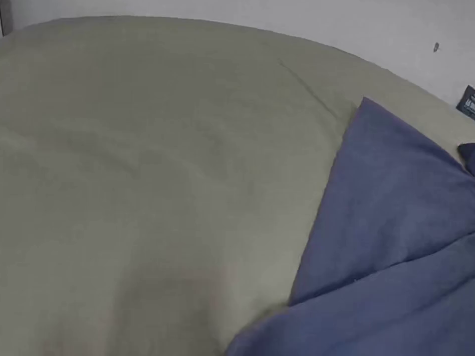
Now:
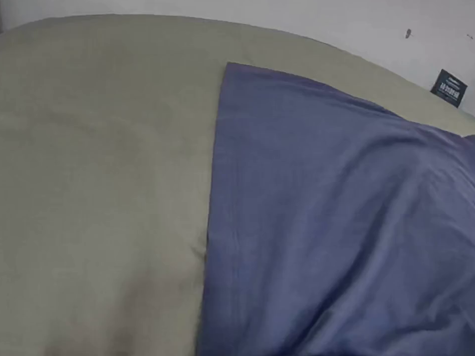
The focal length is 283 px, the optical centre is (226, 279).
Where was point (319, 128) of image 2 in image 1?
[386, 168]
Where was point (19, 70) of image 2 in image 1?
[27, 73]
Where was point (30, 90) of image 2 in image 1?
[38, 98]
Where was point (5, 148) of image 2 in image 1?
[4, 180]
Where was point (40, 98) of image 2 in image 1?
[50, 110]
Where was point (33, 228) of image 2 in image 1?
[47, 318]
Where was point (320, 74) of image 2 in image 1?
[364, 92]
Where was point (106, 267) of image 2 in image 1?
out of view
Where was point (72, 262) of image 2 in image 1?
out of view
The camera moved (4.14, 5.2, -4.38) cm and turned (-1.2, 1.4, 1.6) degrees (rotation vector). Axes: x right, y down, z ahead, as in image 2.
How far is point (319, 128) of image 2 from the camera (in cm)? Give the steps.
Match in image 1: (386, 168)
Lens distortion: too large to triangulate
Depth by eye ≈ 27.7 cm
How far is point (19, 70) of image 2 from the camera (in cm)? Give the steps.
Match in image 1: (27, 73)
Lens distortion: too large to triangulate
Depth by eye ≈ 29.5 cm
